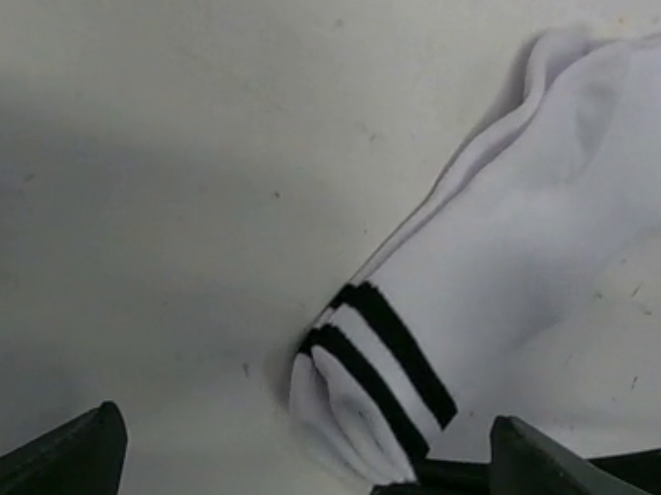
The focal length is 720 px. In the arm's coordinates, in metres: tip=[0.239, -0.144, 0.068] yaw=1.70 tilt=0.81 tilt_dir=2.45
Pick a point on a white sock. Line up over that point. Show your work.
White sock: pixel (632, 137)
Spot straight below the gripper: (177, 345)
Gap right in the image ≈ 0.196 m
Gap up in the image ≈ 0.047 m
Image right, in the arm's axes = (cos(yaw), sin(yaw)) = (cos(1.70), sin(1.70)) = (-0.129, 0.992)
Image up, in the arm's axes = (-sin(yaw), cos(yaw)) = (-0.992, -0.129)
Move = gap right · image right + gap up · image up = 0.196 · (-0.129, 0.992) + 0.047 · (-0.992, -0.129) = (-0.072, 0.188) m
Target = tip + move = (0.239, -0.144) + (-0.072, 0.188) = (0.167, 0.044) m
Length of the move = √((-0.072)² + 0.188²) = 0.201 m
Lined up before the move (within 0.02 m)? 0.201 ≥ 0.02, so no
